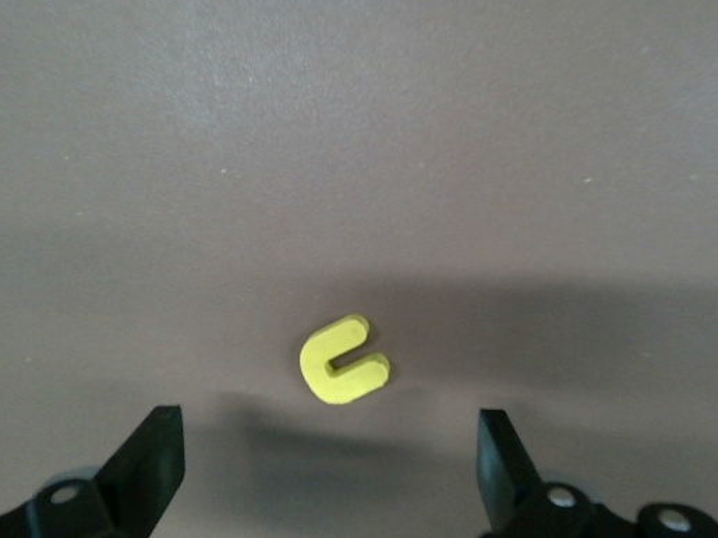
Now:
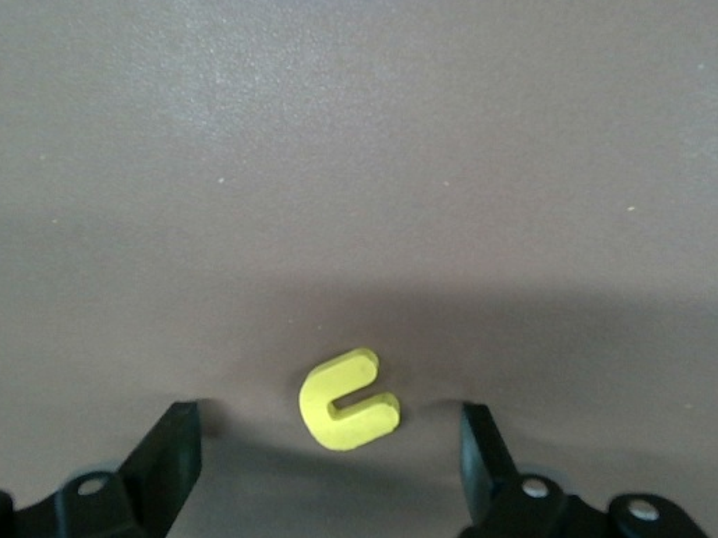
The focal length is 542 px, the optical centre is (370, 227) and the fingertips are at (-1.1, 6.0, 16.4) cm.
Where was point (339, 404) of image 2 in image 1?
[336, 364]
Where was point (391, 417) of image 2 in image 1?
[380, 373]
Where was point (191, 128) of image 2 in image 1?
[195, 126]
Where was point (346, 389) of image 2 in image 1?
[341, 350]
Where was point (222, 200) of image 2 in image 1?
[225, 188]
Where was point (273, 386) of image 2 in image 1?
[277, 351]
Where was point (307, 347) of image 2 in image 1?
[305, 315]
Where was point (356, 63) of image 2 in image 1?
[337, 61]
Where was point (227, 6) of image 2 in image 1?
[222, 16]
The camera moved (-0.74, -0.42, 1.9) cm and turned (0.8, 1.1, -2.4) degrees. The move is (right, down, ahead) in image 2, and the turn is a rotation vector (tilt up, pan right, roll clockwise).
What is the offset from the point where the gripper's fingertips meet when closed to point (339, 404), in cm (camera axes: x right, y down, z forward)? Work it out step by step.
Match in image 1: (336, 364)
Lens distortion: small
With the camera's turn undone = (336, 364) rotated by (-0.8, -1.1, 2.4) degrees = (320, 371)
Disparity in y = 371 - 404 = -33 px
Pixels from centre = 371 - 227 = 144 px
Depth = (focal length * move down - pixels from centre * move ahead) / disparity = (542 * (-0.42) - 144 * 1.9) / (-33) = (-227.64 - 273.6) / (-33) = -501.24 / (-33) = 15.2 cm
Right of the camera = (x - centre x) * depth / focal length = (339 - 370) * 15.2 / 542 = -0.9 cm
Down from the camera = (y - centre y) * depth / focal length = (404 - 227) * 15.2 / 542 = 5.0 cm
From the fingertips = (right, down, depth) - fingertips = (-0.9, 5.0, 15.2) - (-1.1, 6.0, 16.4) = (0.2, -1.0, -1.2) cm
Between the fingers? maybe
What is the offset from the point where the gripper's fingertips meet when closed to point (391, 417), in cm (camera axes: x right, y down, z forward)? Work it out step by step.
Match in image 1: (380, 373)
Lens distortion: small
With the camera's turn undone = (380, 373) rotated by (-0.8, -1.1, 2.4) degrees = (363, 381)
Disparity in y = 381 - 417 = -36 px
Pixels from centre = 381 - 227 = 154 px
Depth = (focal length * move down - pixels from centre * move ahead) / disparity = (542 * (-0.42) - 154 * 1.9) / (-36) = (-227.64 - 292.6) / (-36) = -520.24 / (-36) = 14.5 cm
Right of the camera = (x - centre x) * depth / focal length = (391 - 370) * 14.5 / 542 = 0.6 cm
Down from the camera = (y - centre y) * depth / focal length = (417 - 227) * 14.5 / 542 = 5.1 cm
From the fingertips = (right, down, depth) - fingertips = (0.6, 5.1, 14.5) - (-1.1, 6.0, 16.4) = (1.7, -0.9, -1.9) cm
Between the fingers? maybe
